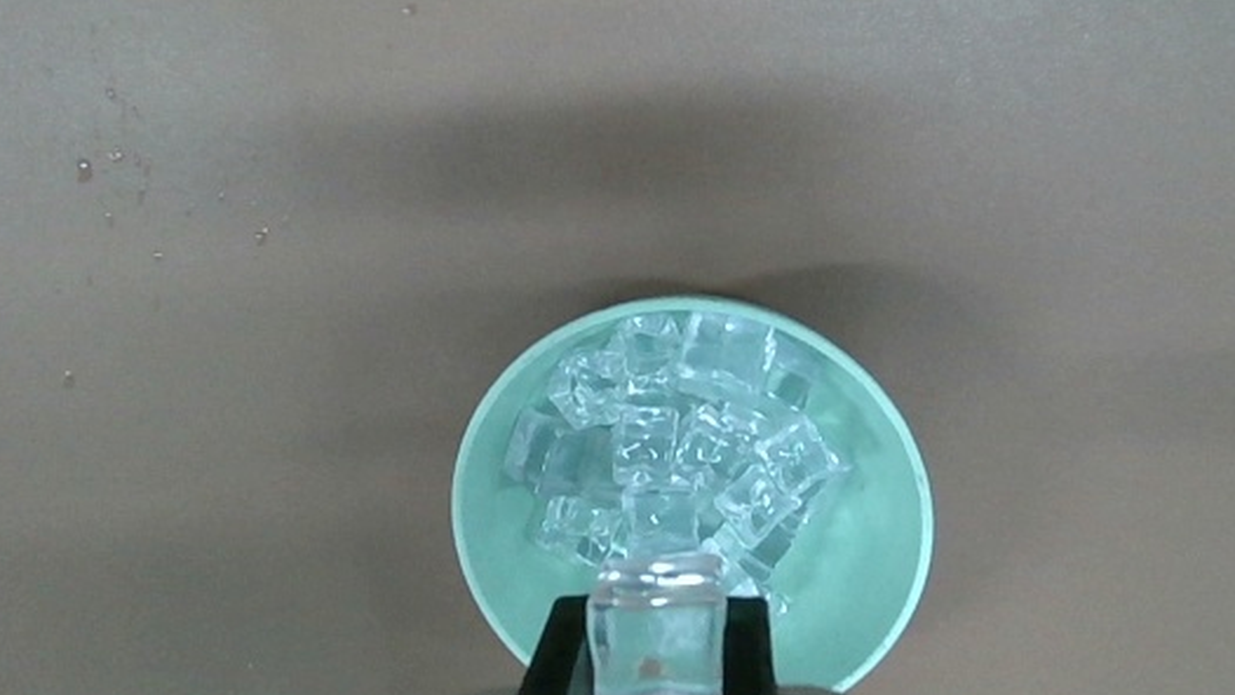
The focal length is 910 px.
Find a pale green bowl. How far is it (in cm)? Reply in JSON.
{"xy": [851, 571], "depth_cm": 27.4}
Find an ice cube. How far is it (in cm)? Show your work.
Location: (653, 611)
Edge pixels: (590, 644), (721, 644)
Apparent size = 721 - 590 = 131 px
True size ≈ 2.1 cm
Depth = focal length × true size / apparent size = 910 × 2.1 / 131 = 14.6 cm
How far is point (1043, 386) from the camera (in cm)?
28.8
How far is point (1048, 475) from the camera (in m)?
0.296
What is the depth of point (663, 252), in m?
0.286
